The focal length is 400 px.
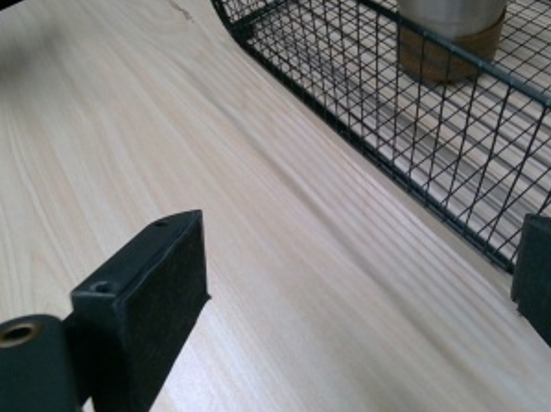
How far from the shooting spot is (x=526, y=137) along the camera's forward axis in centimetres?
22.5

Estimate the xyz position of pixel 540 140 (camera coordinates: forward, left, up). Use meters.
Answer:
(0.221, -0.157, 0.039)

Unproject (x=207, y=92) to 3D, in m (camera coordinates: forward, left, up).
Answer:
(0.322, 0.053, 0.089)

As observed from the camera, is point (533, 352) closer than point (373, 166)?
Yes

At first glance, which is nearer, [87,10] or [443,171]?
[443,171]

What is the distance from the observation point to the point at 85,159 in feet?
1.018

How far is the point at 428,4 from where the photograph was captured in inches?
8.60

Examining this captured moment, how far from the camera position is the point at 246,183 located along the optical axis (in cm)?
26.2

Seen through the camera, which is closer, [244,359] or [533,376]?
[533,376]

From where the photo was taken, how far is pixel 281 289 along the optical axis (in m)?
0.216

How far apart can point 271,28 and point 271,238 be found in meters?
0.206

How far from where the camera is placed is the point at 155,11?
0.411 m

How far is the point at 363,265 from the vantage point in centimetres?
21.1

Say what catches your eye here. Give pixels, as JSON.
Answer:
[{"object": "basket", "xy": [483, 166]}]

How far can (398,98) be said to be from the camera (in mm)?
269

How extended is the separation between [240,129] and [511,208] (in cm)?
18.3

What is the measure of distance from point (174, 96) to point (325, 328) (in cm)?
22.3

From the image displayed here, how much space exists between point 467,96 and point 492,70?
0.471 ft
